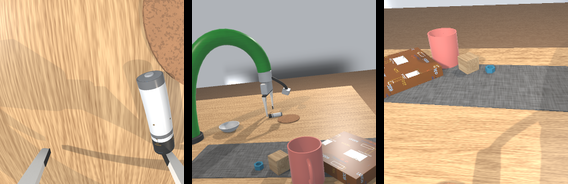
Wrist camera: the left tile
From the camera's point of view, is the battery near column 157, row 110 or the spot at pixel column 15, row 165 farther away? The spot at pixel column 15, row 165 is further away.
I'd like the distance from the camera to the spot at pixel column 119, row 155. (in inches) 5.0 in, roughly.
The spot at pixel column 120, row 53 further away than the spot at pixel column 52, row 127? no
